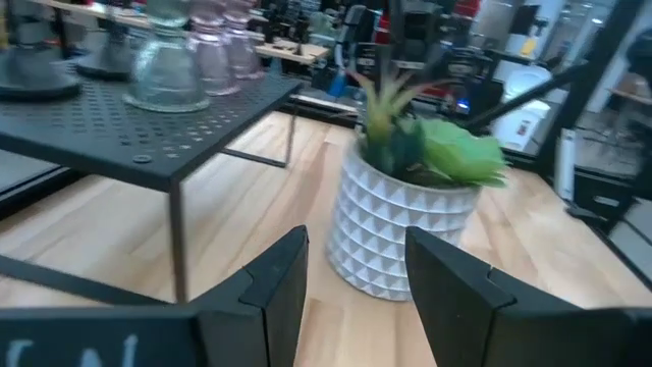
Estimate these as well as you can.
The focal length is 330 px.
Prompt: How much farther from the viewer is pixel (533,234) than pixel (30,174)? Answer in a sentence.
Response: Measured from the camera, pixel (533,234) sits behind pixel (30,174) by 128 mm.

Prompt: Estimate depth: pixel (506,21). Tell me briefly.
Response: The camera's distance to pixel (506,21) comes out to 3822 mm.

Prompt: Say whether pixel (239,309) is located less than 28 mm from the camera that shot this. Yes or no?
Response: No

Prompt: Which has the larger distance to the camera, pixel (290,24) or pixel (495,164)? Answer in a sentence.
Response: In this photo, of pixel (290,24) and pixel (495,164), the more distant one is pixel (290,24).

